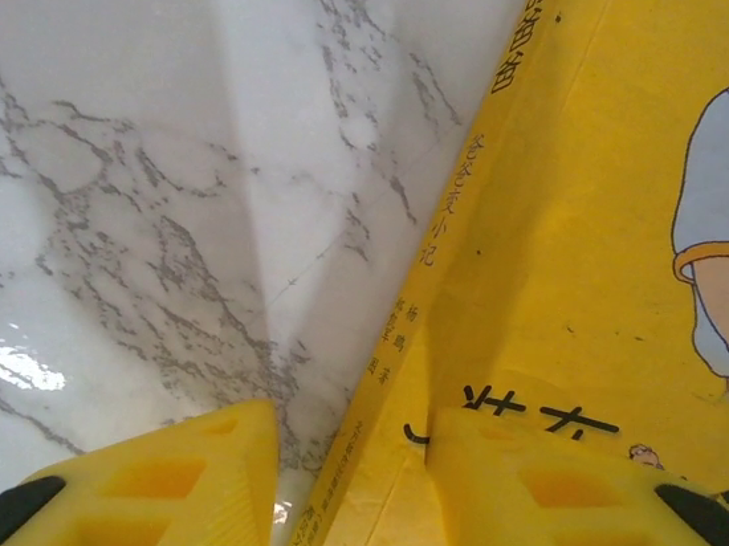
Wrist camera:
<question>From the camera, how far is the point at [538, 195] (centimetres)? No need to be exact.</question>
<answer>9 cm or so.</answer>
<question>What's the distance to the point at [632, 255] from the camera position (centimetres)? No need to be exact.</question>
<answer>The depth is 9 cm.</answer>
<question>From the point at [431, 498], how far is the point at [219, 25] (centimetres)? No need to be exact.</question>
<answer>Estimated: 9 cm.</answer>
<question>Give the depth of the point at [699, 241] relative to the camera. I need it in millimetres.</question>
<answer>I'd say 91 mm.</answer>
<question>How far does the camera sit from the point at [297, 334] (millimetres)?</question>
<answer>The camera is 93 mm from the point at [297, 334].</answer>
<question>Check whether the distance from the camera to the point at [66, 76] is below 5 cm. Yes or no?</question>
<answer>no</answer>
